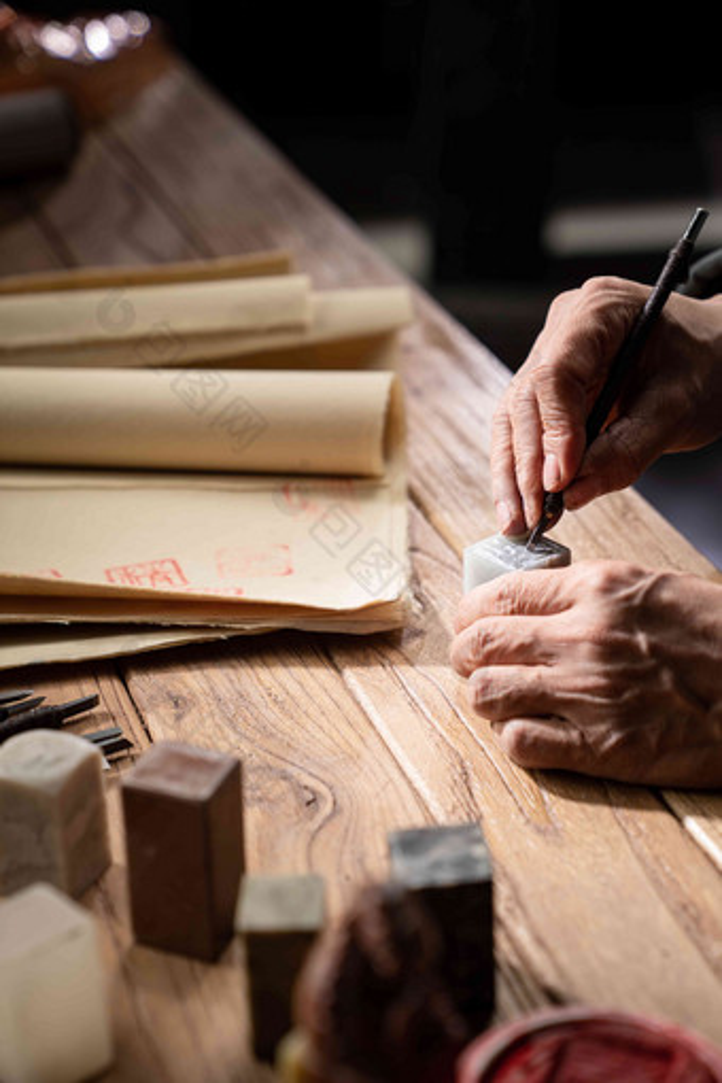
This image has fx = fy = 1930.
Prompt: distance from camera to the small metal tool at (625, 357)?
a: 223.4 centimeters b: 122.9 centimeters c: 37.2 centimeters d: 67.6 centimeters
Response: d

